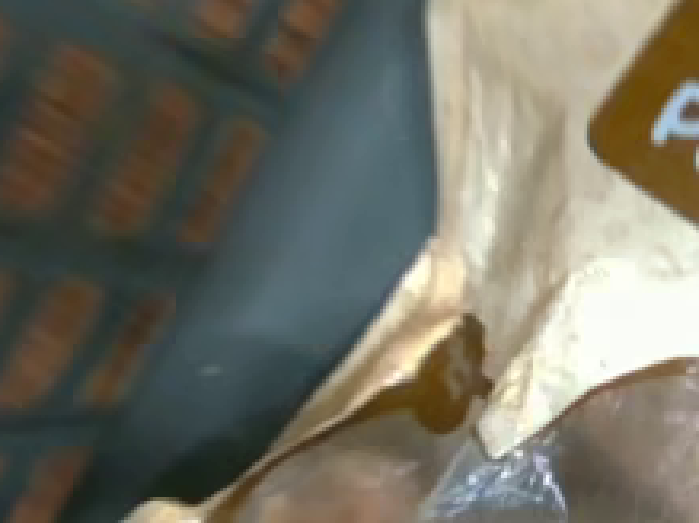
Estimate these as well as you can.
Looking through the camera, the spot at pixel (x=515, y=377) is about 17.8 cm away.
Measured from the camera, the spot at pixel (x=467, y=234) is 20.3 cm away.
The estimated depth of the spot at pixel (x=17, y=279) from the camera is 17.9 cm.
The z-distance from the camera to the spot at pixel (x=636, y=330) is 17.3 cm.
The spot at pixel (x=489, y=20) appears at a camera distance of 19.5 cm.
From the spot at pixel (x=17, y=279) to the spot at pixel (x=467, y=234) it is 7.8 cm.
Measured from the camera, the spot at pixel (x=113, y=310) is 20.5 cm away.
